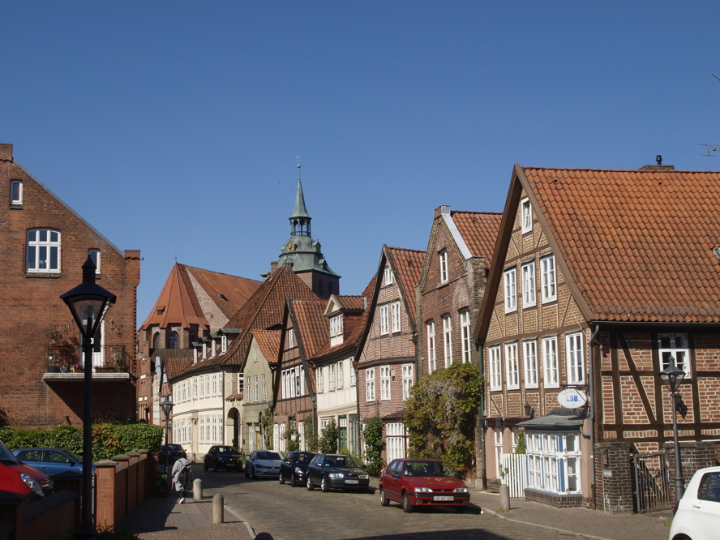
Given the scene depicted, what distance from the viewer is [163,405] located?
3849cm

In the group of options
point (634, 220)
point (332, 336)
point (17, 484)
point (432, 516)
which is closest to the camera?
point (17, 484)

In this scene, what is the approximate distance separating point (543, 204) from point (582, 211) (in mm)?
1130

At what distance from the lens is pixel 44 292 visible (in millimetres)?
35359

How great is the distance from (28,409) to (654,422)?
2325 cm

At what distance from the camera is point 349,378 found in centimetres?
4242

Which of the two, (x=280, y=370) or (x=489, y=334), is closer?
(x=489, y=334)

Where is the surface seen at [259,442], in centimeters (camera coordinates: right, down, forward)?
(-638, 1088, 5747)

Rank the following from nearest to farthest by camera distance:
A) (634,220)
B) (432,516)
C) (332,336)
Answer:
(432,516)
(634,220)
(332,336)

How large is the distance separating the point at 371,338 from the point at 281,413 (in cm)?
1492

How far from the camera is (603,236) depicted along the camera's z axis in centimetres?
2500

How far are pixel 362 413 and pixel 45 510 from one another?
1185 inches

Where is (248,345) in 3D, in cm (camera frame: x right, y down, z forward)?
(-740, 503, 6037)

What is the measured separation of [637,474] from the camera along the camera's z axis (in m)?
21.7

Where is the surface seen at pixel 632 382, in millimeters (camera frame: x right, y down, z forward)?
(6798, 2806, 22850)

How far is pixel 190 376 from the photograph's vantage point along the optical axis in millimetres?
72049

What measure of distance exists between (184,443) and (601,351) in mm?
54535

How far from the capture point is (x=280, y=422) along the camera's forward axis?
2087 inches

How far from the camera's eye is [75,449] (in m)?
32.9

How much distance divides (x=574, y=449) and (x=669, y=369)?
4914 mm

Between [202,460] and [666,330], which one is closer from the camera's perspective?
[666,330]

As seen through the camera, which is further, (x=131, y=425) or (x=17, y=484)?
(x=131, y=425)

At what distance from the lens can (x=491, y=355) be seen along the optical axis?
96.7 feet
